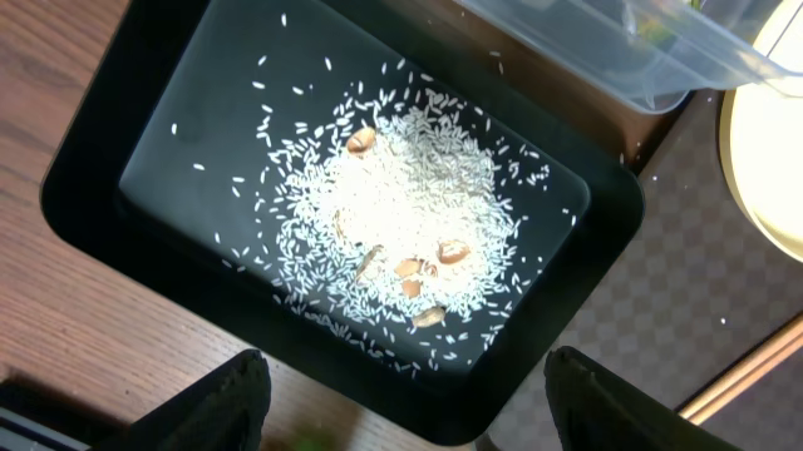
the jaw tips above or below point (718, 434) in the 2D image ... above
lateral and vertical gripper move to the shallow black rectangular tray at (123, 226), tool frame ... 16.7 cm to the left; 3.4 cm down
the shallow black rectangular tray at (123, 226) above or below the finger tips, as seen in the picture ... above
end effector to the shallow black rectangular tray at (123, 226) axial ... 14.5 cm
